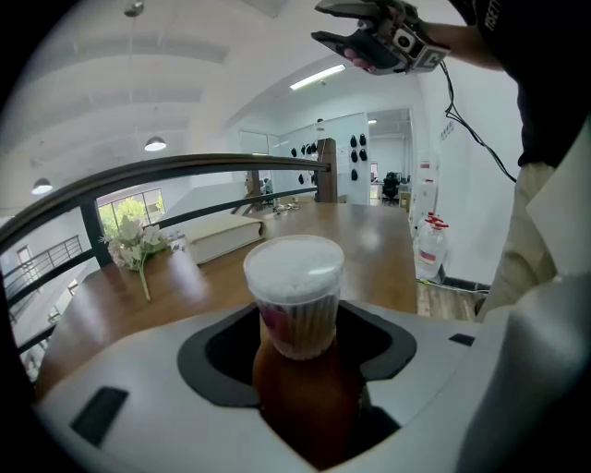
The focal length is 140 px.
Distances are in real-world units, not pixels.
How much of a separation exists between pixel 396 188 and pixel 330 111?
13.042ft

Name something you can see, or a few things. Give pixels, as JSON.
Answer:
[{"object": "container", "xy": [294, 294]}]

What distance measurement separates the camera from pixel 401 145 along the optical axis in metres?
4.662

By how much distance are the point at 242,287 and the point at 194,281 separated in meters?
0.088

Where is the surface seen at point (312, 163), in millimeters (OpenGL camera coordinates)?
(123, 578, -1050)

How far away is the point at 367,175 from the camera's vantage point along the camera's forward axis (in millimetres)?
2756

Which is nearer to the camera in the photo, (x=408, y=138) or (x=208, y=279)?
(x=208, y=279)

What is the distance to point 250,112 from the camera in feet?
6.006

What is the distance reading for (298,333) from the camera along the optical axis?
7.2cm

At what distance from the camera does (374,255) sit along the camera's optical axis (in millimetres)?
228

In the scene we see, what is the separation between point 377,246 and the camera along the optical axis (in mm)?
256

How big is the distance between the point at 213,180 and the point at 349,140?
3.737m

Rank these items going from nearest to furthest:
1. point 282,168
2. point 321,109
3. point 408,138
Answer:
1. point 282,168
2. point 321,109
3. point 408,138

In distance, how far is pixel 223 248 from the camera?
242 mm

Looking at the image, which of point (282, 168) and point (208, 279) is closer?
point (208, 279)

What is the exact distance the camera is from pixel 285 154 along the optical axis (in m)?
3.826

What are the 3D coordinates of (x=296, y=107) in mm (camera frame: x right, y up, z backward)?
(-11, 3396, -2935)

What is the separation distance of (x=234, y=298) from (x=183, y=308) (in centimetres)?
7.2
